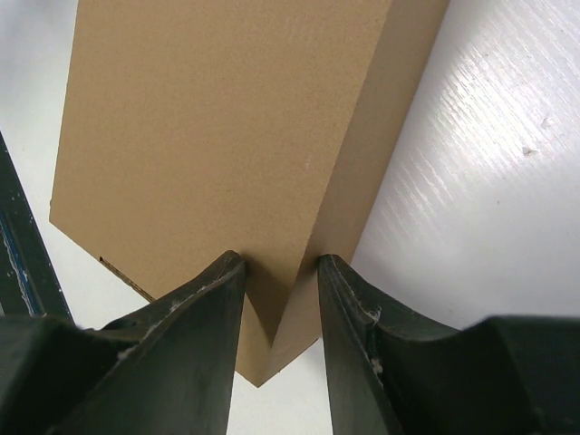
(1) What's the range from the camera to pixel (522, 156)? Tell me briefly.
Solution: Roughly 14.7 centimetres.
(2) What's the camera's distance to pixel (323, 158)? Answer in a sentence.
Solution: It's about 12.9 centimetres away.
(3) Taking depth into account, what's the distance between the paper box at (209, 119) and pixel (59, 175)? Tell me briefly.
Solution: approx 12.8 centimetres
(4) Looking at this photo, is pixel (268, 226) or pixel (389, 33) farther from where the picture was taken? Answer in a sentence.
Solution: I'd go with pixel (268, 226).
